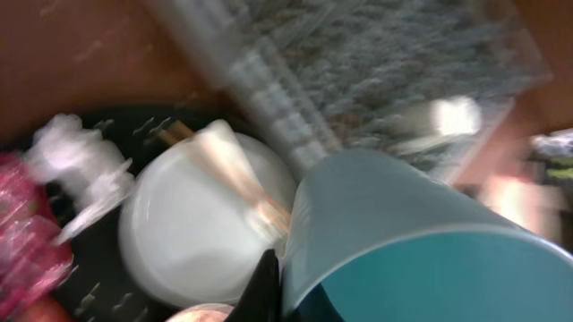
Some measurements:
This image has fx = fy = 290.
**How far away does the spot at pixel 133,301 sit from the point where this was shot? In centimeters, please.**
The spot at pixel 133,301 sits about 29.2 cm away.

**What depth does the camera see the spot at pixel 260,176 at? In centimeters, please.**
Its depth is about 36.7 cm.

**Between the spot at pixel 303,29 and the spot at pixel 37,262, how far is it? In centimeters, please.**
Close to 40.3 cm.

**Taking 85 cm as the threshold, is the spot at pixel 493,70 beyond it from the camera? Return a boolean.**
false

